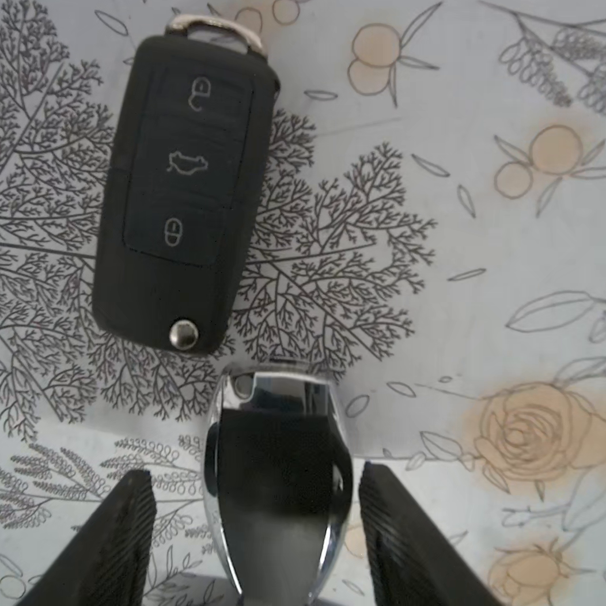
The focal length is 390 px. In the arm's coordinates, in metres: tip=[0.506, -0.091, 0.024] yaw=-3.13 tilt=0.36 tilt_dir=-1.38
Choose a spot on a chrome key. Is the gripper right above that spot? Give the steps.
Chrome key: pixel (281, 454)
Where the gripper would land: (251, 483)
Offset right in the image ≈ 0.008 m
Offset up in the image ≈ 0.013 m
Image right, in the arm's axes = (cos(yaw), sin(yaw)) = (cos(-3.13), sin(-3.13)) = (-1.000, -0.012)
Image up, in the arm's axes = (-sin(yaw), cos(yaw)) = (0.012, -1.000)
Move = offset right × image right + offset up × image up = 0.008 × (-1.000, -0.012) + 0.013 × (0.012, -1.000) = (-0.008, -0.013) m
Goal = tip + move = (0.506, -0.091) + (-0.008, -0.013) = (0.498, -0.104) m
Length of the move = √((-0.008)² + (-0.013)²) = 0.015 m
Lined up (within 0.02 m)? 0.015 < 0.02, so yes
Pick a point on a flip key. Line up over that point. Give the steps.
Flip key: pixel (182, 190)
Where the gripper would land: (251, 483)
Offset right in the image ≈ -0.013 m
Offset up in the image ≈ 0.066 m
Image right, in the arm's axes = (cos(yaw), sin(yaw)) = (cos(-3.13), sin(-3.13)) = (-1.000, -0.012)
Image up, in the arm's axes = (-sin(yaw), cos(yaw)) = (0.012, -1.000)
Move = offset right × image right + offset up × image up = -0.013 × (-1.000, -0.012) + 0.066 × (0.012, -1.000) = (0.014, -0.066) m
Goal = tip + move = (0.506, -0.091) + (0.014, -0.066) = (0.520, -0.157) m
Length of the move = √(0.014² + (-0.066)²) = 0.067 m
Lined up already (within 0.02 m)? 0.067 ≥ 0.02, so no
